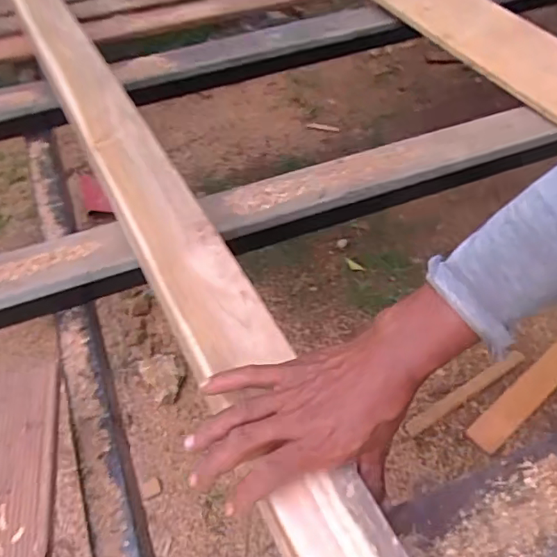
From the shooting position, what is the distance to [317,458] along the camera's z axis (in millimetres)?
382

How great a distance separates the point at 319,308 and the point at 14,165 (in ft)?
4.14

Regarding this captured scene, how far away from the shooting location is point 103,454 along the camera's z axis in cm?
61.7

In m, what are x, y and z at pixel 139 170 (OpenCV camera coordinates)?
(-0.163, -0.126, 0.642)

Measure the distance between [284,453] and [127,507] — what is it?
0.29 m

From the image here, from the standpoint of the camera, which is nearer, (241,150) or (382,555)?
(382,555)

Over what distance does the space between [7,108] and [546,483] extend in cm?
99.7

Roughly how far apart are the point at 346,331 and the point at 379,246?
0.39m

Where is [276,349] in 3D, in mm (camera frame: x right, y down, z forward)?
(-1, 60, 462)

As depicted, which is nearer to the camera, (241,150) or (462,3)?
(462,3)

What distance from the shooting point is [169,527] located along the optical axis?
119.7 centimetres

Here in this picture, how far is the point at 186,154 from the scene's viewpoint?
7.022ft

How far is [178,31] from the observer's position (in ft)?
3.80

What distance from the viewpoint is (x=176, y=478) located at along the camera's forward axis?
1.27m

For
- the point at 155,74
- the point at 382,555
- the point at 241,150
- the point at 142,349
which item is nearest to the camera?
the point at 382,555

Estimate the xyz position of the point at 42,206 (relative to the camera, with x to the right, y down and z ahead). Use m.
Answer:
(-0.392, -0.119, 0.911)

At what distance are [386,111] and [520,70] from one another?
142.9cm

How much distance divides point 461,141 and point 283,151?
1433 millimetres

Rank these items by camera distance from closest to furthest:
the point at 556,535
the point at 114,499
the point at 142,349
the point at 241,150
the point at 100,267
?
the point at 556,535, the point at 114,499, the point at 100,267, the point at 142,349, the point at 241,150

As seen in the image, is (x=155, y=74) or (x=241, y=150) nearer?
(x=155, y=74)

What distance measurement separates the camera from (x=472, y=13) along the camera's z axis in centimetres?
112.0

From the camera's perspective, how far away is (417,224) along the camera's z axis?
5.919 feet

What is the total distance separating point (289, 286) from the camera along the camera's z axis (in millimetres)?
1677
